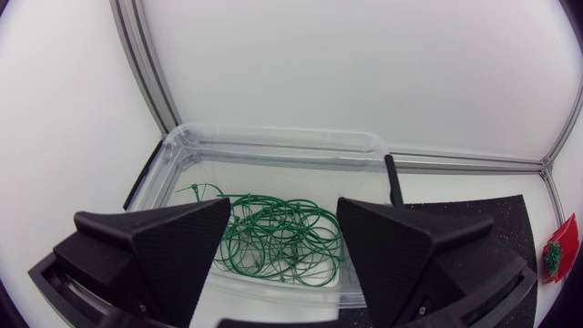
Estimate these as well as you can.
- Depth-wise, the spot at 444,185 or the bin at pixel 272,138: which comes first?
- It looks like the bin at pixel 272,138 is nearer.
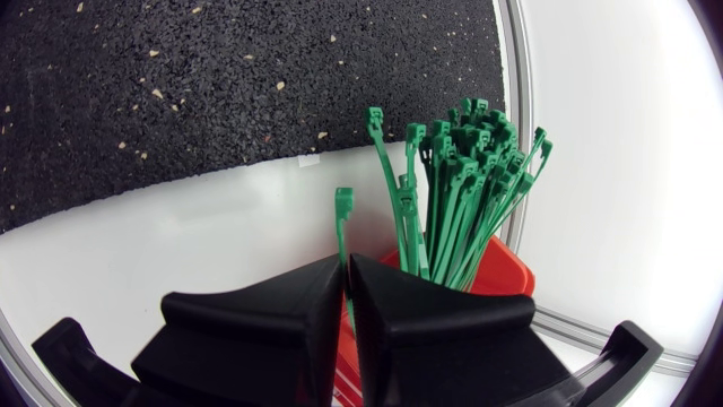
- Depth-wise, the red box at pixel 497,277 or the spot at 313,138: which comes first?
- It looks like the spot at 313,138 is nearer.
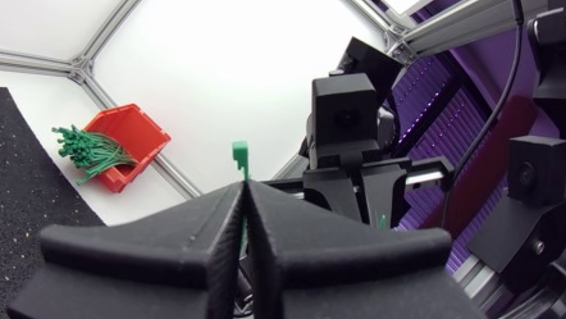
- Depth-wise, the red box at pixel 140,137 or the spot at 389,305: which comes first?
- It looks like the spot at 389,305 is nearer.
